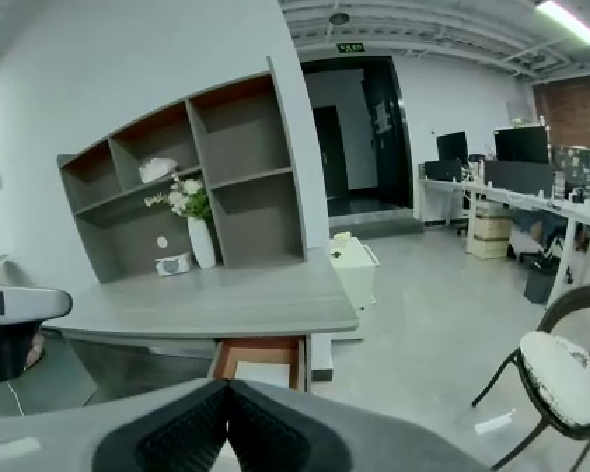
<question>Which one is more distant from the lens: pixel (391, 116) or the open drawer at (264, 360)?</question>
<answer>pixel (391, 116)</answer>
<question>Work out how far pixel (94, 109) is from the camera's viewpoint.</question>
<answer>22.9 inches</answer>
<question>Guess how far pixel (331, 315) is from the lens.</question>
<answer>15.0 inches</answer>
